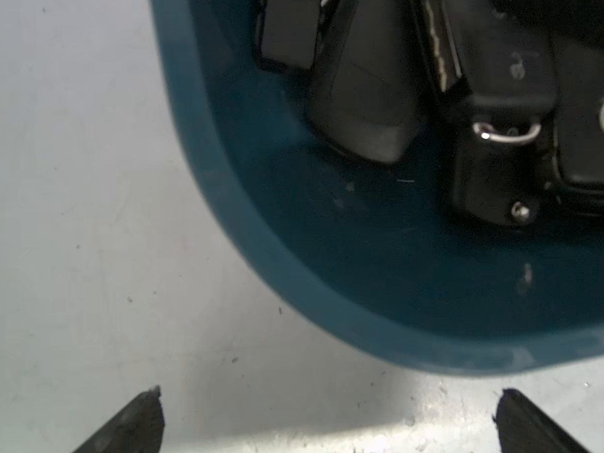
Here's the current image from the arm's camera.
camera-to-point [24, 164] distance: 0.104 metres
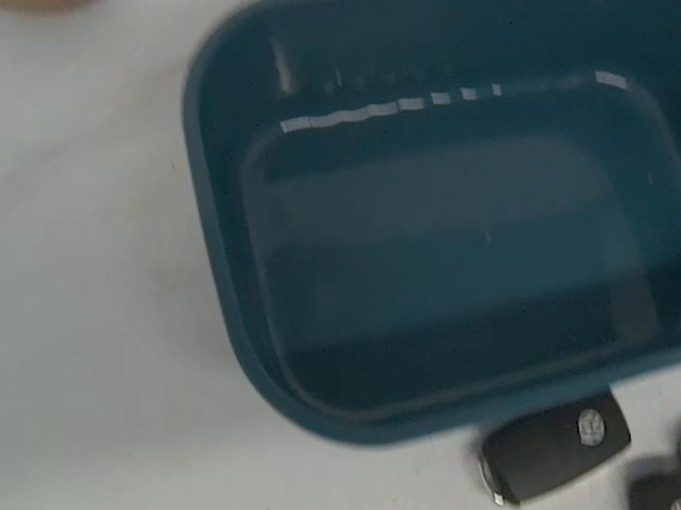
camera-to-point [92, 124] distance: 0.295 metres
